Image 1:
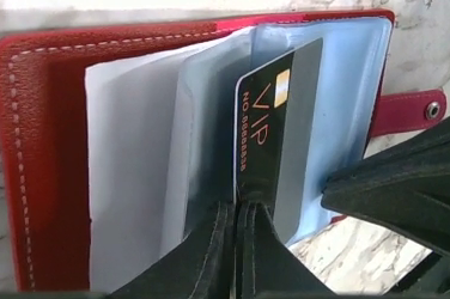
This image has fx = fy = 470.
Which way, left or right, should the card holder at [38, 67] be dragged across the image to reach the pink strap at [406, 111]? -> right
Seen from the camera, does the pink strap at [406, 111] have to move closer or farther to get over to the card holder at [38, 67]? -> closer
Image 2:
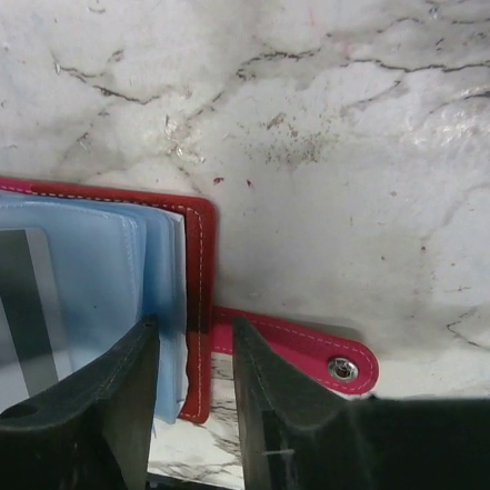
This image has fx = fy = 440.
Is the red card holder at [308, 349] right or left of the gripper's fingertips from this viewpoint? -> right
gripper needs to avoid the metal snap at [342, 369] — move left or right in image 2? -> left
